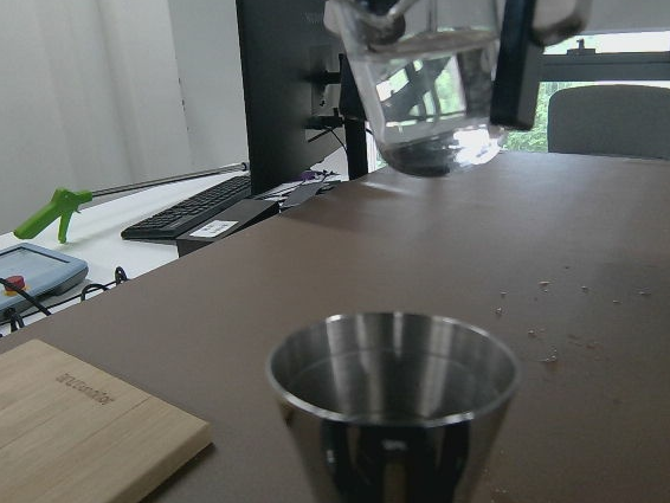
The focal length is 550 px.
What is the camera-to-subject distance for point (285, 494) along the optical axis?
0.352 m

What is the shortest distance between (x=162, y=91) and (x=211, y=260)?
1.785 m

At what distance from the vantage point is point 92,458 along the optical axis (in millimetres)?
368

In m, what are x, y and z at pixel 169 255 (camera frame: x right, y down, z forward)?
(-0.302, 0.006, 1.011)

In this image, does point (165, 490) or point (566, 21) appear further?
point (165, 490)

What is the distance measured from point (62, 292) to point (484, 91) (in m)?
0.893

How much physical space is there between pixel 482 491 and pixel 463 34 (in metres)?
0.290

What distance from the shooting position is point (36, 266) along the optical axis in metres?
0.933

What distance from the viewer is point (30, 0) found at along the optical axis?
237.0 cm

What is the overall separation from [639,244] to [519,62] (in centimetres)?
63.4

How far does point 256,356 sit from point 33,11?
253.6 cm

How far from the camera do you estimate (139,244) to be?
3.559ft

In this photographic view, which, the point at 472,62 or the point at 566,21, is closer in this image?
the point at 472,62

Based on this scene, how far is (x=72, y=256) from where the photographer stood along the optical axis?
1.048 metres

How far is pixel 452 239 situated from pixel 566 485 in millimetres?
430

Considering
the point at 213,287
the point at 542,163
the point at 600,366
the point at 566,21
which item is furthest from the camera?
the point at 542,163

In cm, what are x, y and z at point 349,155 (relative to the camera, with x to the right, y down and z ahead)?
(3.0, -19.2, 109.8)

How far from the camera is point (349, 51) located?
174 millimetres

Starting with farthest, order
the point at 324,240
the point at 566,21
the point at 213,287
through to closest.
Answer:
the point at 324,240 → the point at 213,287 → the point at 566,21

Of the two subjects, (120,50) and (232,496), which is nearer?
(232,496)

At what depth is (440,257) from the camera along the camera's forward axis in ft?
2.256

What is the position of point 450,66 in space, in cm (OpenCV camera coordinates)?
(2.9, -4.7, 13.9)

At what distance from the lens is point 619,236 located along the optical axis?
0.715 m
